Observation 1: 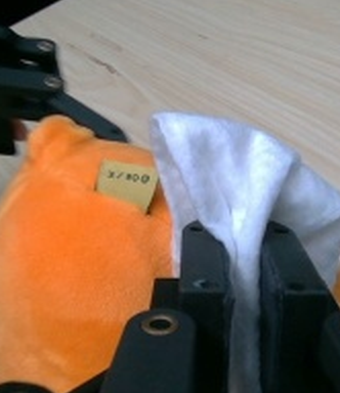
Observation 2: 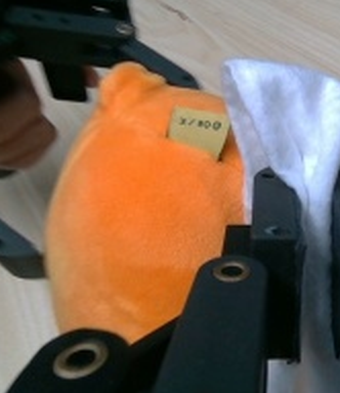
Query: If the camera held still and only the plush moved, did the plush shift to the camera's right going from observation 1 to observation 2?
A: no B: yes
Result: B
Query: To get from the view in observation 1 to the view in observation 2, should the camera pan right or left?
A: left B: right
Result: A
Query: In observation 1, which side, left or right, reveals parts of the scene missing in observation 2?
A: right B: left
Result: A
